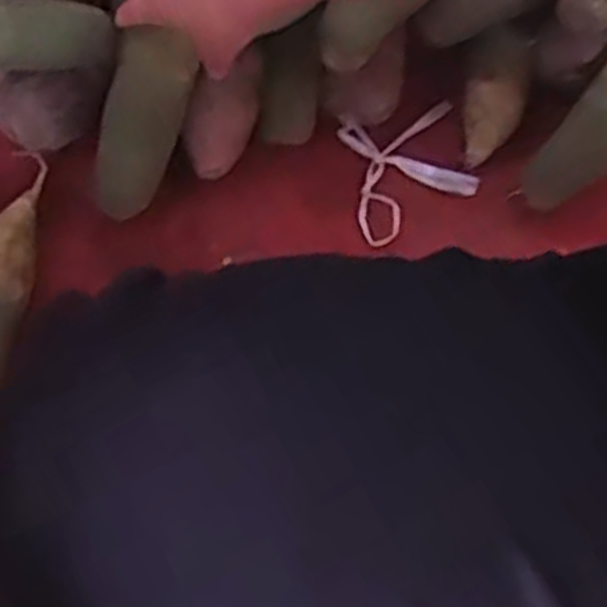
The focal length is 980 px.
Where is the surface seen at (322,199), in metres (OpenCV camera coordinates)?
(0.016, -0.089, 0.825)

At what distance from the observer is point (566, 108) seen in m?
0.807

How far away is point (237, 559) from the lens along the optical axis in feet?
0.876

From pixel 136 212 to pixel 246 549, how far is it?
0.535 metres

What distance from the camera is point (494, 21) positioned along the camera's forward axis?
0.838 metres

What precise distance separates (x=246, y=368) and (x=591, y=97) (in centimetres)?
58.7

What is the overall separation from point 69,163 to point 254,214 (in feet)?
0.517

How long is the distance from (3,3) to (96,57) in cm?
8.0

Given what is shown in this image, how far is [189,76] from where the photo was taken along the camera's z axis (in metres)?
0.729

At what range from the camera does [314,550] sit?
27.3 cm

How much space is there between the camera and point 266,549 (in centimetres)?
27.0

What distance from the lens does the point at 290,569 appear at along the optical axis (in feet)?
0.882

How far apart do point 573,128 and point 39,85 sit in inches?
16.88

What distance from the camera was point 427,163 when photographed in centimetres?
83.5

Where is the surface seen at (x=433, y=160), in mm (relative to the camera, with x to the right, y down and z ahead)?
(113, -125, 844)

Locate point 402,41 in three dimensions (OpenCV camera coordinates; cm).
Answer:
(8.5, -22.3, 81.4)

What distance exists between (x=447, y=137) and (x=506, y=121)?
54 millimetres

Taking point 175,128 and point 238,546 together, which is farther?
point 175,128

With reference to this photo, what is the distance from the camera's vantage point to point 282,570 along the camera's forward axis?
268mm
